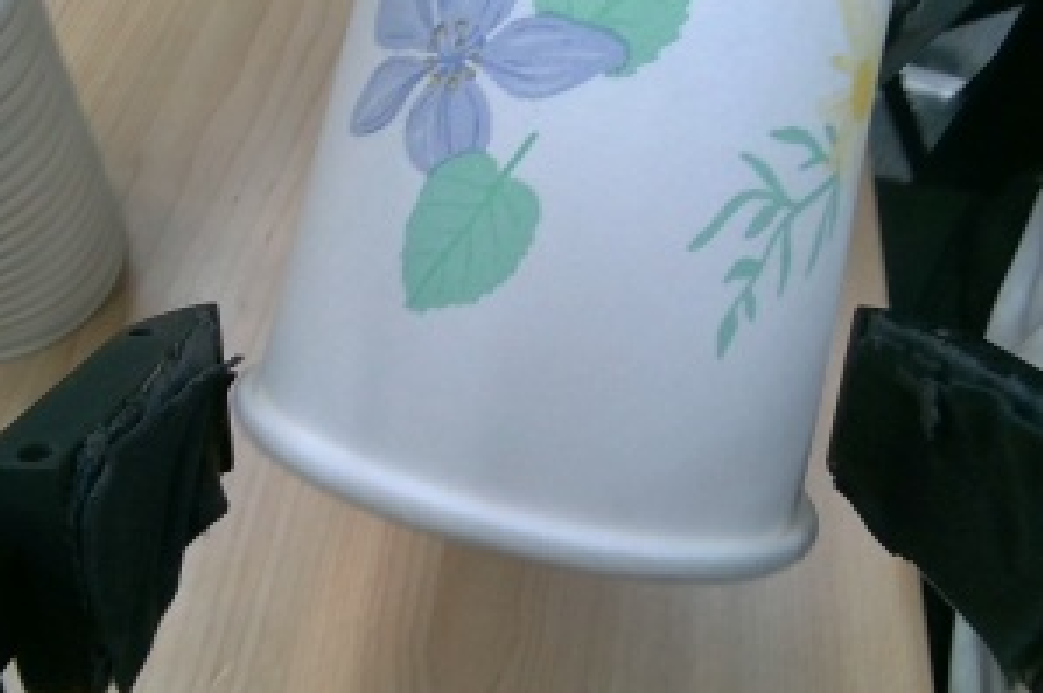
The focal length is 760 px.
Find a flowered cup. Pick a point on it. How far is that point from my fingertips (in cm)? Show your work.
Where the fingertips would meet: pixel (522, 350), depth ≈ 11.2 cm
Flowered cup: pixel (533, 379), depth ≈ 7.2 cm
Ahead = object depth - fingertip depth = 7.2 - 11.2 = -4.0 cm
Right of the fingertips ≈ -0.2 cm
Down from the fingertips ≈ 0.2 cm
Total distance = √(ahead² + right² + down²) = √((-4.0)² + (-0.2)² + 0.2²) = 4.0 cm
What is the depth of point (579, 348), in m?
0.071
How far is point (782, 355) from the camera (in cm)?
7.7
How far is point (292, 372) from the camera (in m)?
0.082
